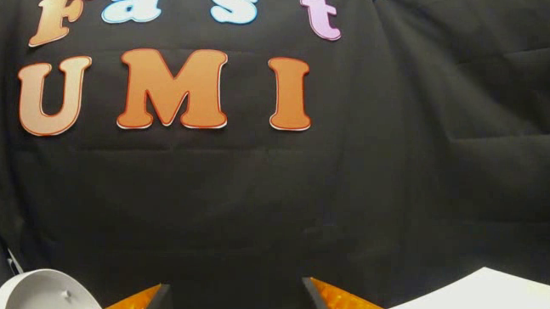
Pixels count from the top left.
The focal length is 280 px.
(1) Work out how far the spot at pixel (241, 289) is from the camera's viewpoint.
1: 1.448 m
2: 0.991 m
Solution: 2
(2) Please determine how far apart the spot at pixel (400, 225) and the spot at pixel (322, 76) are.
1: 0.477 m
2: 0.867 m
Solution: 2
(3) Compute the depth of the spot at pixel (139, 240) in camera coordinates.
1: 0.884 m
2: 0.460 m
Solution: 1
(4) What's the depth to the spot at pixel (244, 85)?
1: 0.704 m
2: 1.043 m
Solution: 2
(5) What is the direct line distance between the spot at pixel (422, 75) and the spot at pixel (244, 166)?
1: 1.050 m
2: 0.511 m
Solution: 1
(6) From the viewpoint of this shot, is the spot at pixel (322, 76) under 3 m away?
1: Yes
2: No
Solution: 1
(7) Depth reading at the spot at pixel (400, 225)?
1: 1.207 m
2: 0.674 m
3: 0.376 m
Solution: 1
